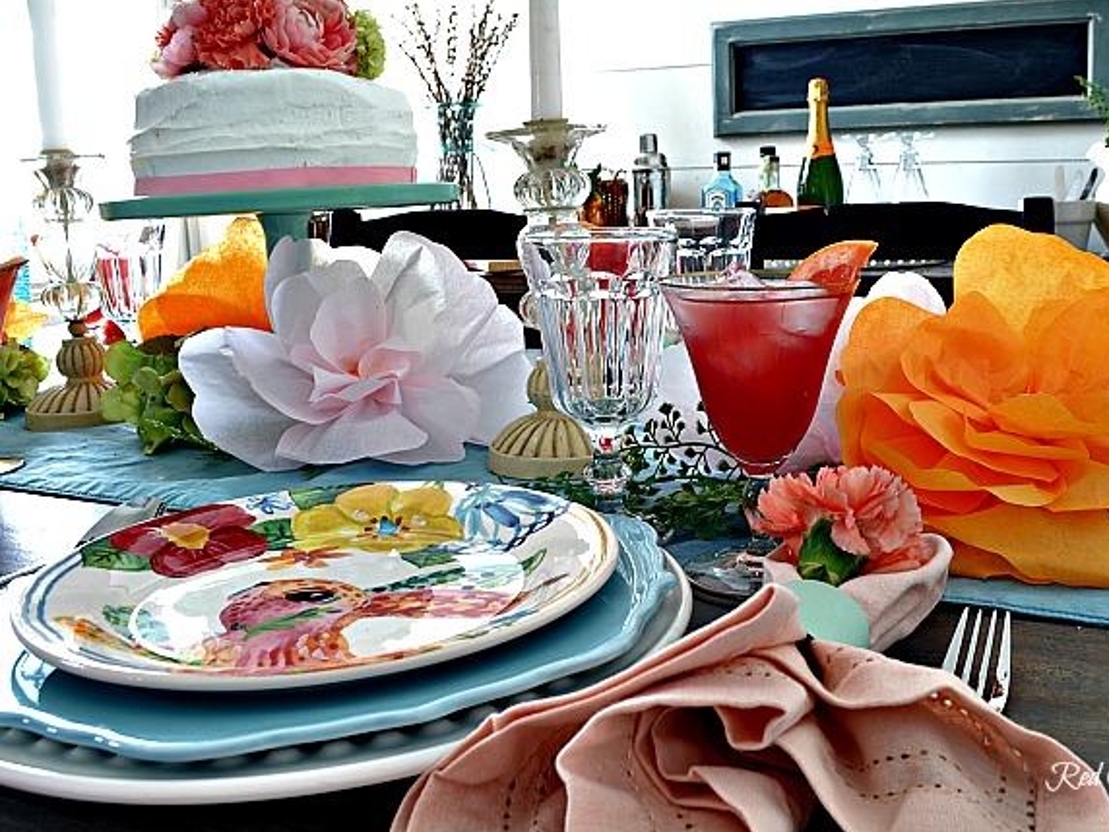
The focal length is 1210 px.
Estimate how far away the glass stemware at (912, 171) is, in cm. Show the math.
Edge pixels: (913, 131), (910, 201)
True size ≈ 17.1 cm
Apparent size = √((913 − 910)² + (201 − 131)²) = 70 px
Distance from the camera = focal length × true size ÷ apparent size = 1210 × 17.1 ÷ 70 = 295.6 cm
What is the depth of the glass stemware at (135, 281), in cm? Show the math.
Edge pixels: (138, 222), (132, 339)
True size ≈ 11.6 cm
Apparent size = √((138 − 132)² + (339 − 222)²) = 117 px
Distance from the camera = focal length × true size ÷ apparent size = 1210 × 11.6 ÷ 117 = 120.0 cm
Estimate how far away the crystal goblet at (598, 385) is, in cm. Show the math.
Edge pixels: (609, 228), (596, 508)
True size ≈ 16.6 cm
Apparent size = √((609 − 596)² + (508 − 228)²) = 280 px
Distance from the camera = focal length × true size ÷ apparent size = 1210 × 16.6 ÷ 280 = 71.7 cm
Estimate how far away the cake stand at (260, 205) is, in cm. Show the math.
Edge pixels: (100, 214), (457, 200)
True size ≈ 28.7 cm
Apparent size = √((457 − 100)² + (214 − 200)²) = 357 px
Distance from the camera = focal length × true size ÷ apparent size = 1210 × 28.7 ÷ 357 = 97.3 cm
